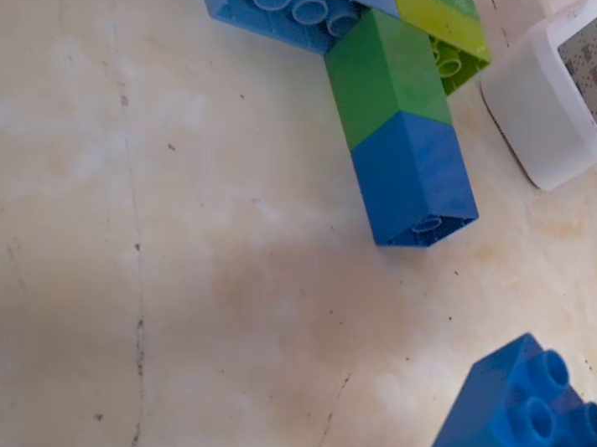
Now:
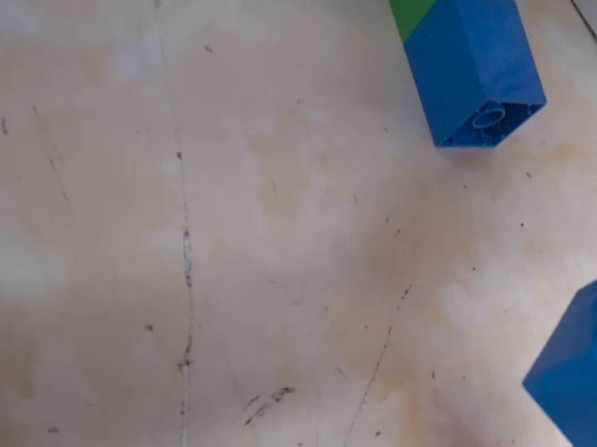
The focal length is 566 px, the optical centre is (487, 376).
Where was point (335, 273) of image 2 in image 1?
[282, 362]
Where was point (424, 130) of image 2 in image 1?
[366, 229]
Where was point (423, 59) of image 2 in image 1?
[369, 168]
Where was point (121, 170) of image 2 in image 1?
[79, 260]
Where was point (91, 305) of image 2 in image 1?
[41, 394]
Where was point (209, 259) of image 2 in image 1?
[161, 349]
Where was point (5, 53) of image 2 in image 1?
out of view
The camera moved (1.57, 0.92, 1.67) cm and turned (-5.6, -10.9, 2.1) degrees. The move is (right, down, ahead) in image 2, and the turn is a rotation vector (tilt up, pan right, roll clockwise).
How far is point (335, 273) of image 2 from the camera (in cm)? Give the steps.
Same point in image 1: (282, 362)
Lens distortion: small
With the camera's turn undone = (282, 362) rotated by (5.6, 10.9, -2.1) degrees = (395, 314)
Shift in x = 395 - 335 = 60 px
Pixels from centre = 395 - 487 = -92 px
Depth = (focal length × move right - pixels from centre × move ahead) / shift = (566 × 1.57 - (-92) × 1.67) / 60 = (888.62 - (-153.64)) / 60 = 1042.26 / 60 = 17.4 cm
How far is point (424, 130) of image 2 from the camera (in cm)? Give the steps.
Same point in image 1: (366, 229)
Lens distortion: small, but non-square pixels can throw off triangulation
Estimated depth ≈ 21.0 cm
